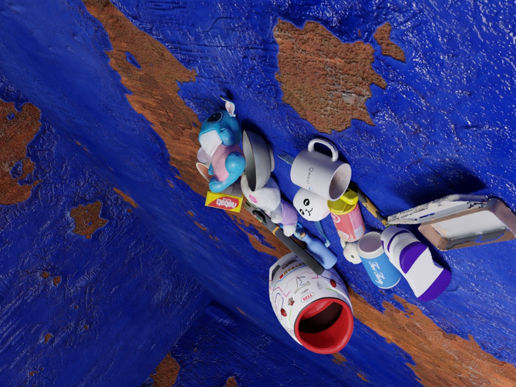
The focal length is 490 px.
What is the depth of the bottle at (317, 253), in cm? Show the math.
Edges: (303, 235), (333, 266)
Real size across the line of sight ~ 12.5 cm
Apparent size = sqrt((333 - 303)**2 + (266 - 235)**2) = 43 px
Distance from the camera = focal length * real size / apparent size = 490 * 12.5 / 43 = 142.4 cm
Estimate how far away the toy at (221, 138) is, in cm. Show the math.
Edges: (220, 96), (230, 185)
Real size across the line of sight ~ 20.8 cm
Apparent size = sqrt((230 - 220)**2 + (185 - 96)**2) = 90 px
Distance from the camera = focal length * real size / apparent size = 490 * 20.8 / 90 = 113.2 cm
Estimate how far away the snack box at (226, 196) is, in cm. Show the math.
Edges: (206, 196), (243, 196)
Real size across the line of sight ~ 10.2 cm
Apparent size = 243 - 206 = 37 px
Distance from the camera = focal length * real size / apparent size = 490 * 10.2 / 37 = 135.1 cm
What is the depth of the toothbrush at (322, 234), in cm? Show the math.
Edges: (315, 221), (329, 246)
Real size across the line of sight ~ 8.0 cm
Apparent size = sqrt((329 - 315)**2 + (246 - 221)**2) = 29 px
Distance from the camera = focal length * real size / apparent size = 490 * 8.0 / 29 = 135.2 cm
